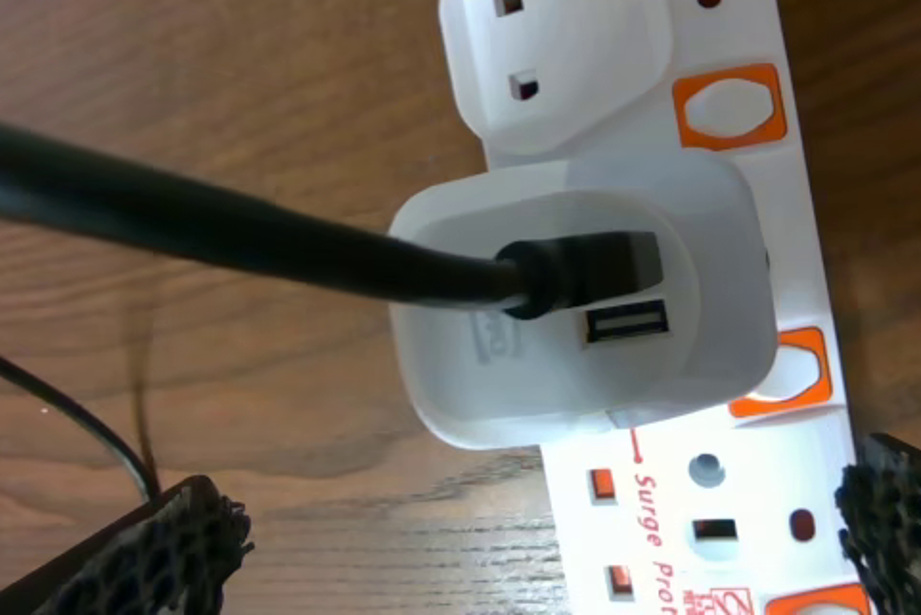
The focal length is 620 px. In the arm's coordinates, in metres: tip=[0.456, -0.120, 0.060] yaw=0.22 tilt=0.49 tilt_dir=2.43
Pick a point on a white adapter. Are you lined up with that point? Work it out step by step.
White adapter: at (628, 361)
Spot straight below the gripper: (575, 434)
Error right in the image: about 0.016 m
Error up in the image: about 0.022 m
Image right, in the arm's axes = (cos(yaw), sin(yaw)) = (cos(0.22), sin(0.22)) = (0.976, 0.218)
Image up, in the arm's axes = (-sin(yaw), cos(yaw)) = (-0.218, 0.976)
Move = error right * image right + error up * image up = 0.016 * (0.976, 0.218) + 0.022 * (-0.218, 0.976) = (0.011, 0.025) m
Target = tip + move = (0.456, -0.120) + (0.011, 0.025) = (0.467, -0.095) m
Length of the move = sqrt(0.011^2 + 0.025^2) = 0.027 m
Lined up (within 0.02 m)? 0.027 >= 0.02, so no
